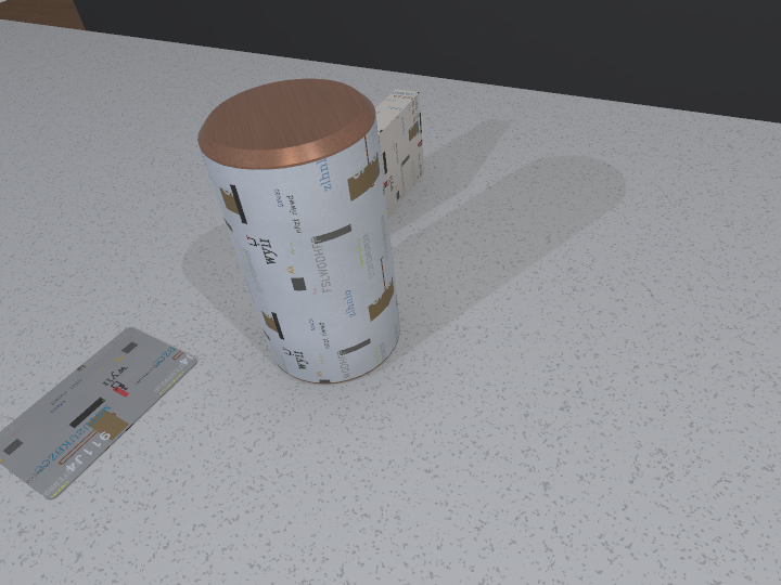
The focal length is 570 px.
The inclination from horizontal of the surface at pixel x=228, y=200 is 89°.
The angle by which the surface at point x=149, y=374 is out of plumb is 90°.
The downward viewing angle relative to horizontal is 42°.
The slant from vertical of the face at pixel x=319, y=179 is 0°.
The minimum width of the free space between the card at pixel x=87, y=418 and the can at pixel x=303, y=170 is 0.038 m.
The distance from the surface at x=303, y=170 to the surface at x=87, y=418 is 0.168 m.
